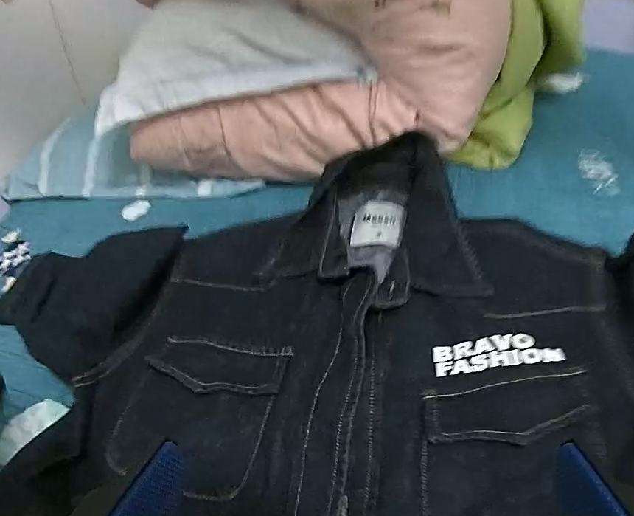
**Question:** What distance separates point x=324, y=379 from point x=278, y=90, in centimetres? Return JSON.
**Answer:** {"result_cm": 36.0}

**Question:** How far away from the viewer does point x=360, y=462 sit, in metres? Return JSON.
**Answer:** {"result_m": 0.286}

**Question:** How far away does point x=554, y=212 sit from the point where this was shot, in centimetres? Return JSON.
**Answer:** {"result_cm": 44.8}

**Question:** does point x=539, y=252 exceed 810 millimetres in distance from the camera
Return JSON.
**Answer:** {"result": false}

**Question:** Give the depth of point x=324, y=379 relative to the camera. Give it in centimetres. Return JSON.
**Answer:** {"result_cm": 34.1}

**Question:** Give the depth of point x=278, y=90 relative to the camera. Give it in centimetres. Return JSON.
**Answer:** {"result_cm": 53.2}

